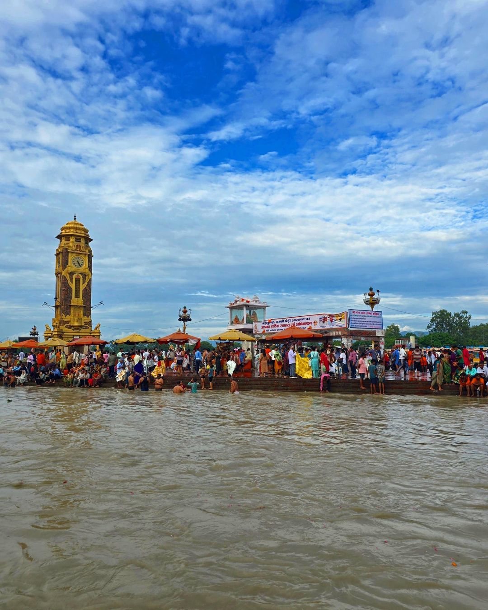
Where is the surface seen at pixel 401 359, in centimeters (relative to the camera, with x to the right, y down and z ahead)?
(868, 299, 2400)

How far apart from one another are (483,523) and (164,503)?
3.38m

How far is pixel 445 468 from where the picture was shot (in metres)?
6.39

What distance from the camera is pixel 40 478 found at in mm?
5887

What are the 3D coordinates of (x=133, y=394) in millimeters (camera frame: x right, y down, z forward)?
(-4520, 3651, 17859)

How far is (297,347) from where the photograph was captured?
2222 cm

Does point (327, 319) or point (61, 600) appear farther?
point (327, 319)

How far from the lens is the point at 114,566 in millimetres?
3592

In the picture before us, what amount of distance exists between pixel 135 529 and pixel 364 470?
11.3 feet

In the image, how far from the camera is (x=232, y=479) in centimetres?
587

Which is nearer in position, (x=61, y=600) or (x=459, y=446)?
(x=61, y=600)

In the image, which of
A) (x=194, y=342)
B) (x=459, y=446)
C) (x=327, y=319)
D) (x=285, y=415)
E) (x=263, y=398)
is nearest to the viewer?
(x=459, y=446)

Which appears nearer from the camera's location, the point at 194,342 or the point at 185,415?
the point at 185,415

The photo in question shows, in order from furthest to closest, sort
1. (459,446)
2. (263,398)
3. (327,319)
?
(327,319)
(263,398)
(459,446)

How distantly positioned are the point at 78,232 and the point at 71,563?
136ft

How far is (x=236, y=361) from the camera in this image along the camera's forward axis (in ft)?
72.1

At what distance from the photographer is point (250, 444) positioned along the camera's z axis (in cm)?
800

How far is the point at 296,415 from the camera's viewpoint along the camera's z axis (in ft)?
38.4

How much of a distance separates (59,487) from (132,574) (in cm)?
250

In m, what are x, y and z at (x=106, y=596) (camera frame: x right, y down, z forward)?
(-1.00, 2.12, 3.17)

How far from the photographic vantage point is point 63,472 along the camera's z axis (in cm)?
614

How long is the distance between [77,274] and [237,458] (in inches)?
1470

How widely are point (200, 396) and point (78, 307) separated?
27218mm
